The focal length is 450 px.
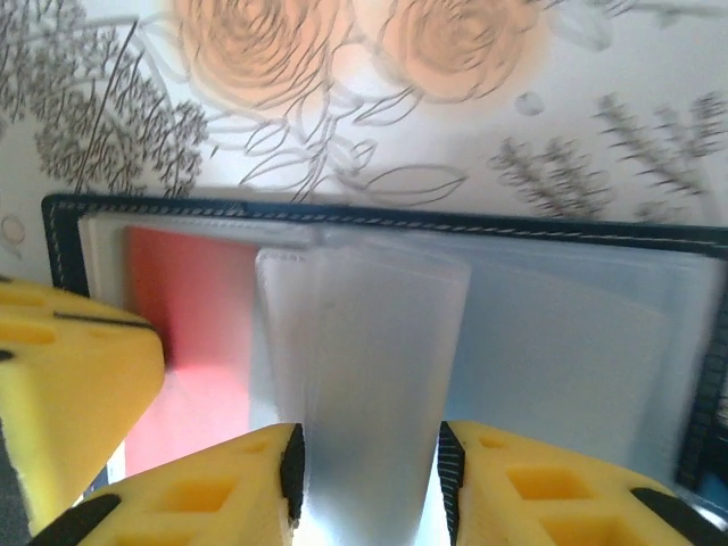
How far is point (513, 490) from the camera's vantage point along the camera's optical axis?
6.3 centimetres

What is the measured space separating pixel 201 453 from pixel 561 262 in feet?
0.253

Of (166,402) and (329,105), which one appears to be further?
(166,402)

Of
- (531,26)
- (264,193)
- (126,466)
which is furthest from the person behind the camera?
(126,466)

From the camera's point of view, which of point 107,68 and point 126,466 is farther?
point 126,466

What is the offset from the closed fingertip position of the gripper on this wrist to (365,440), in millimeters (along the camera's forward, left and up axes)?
(7, 2, -2)

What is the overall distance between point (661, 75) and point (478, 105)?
0.107 feet

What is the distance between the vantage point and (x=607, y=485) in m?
0.063

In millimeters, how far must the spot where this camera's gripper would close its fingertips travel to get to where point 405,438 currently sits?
9

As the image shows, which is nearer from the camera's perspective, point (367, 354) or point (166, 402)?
point (367, 354)

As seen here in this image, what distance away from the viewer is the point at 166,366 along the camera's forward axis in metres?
0.114

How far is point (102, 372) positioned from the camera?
0.089 m

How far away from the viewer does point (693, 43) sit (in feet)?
0.255

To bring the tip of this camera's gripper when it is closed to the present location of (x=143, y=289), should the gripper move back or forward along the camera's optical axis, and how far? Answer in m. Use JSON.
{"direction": "forward", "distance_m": 0.018}

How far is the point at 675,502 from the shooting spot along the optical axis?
58 millimetres

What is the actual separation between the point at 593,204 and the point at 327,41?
0.063m

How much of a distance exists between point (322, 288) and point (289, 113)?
0.039 m

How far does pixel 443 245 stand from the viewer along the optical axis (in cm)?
9.4

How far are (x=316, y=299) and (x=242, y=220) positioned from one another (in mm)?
27

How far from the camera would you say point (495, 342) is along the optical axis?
0.314 feet

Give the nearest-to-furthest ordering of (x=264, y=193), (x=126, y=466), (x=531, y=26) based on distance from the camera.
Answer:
(x=531, y=26)
(x=264, y=193)
(x=126, y=466)

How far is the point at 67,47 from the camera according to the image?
0.103 meters

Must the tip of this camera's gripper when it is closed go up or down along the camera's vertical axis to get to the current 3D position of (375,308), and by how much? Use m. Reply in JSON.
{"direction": "up", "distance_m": 0.028}

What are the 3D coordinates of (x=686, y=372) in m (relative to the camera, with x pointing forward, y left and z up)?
(0.090, -0.065, -0.020)

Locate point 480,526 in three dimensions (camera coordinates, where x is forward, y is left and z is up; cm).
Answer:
(6.9, -1.8, -4.0)

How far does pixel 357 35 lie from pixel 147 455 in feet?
0.399

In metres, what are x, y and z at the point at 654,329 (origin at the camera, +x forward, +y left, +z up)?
(0.090, -0.059, -0.012)
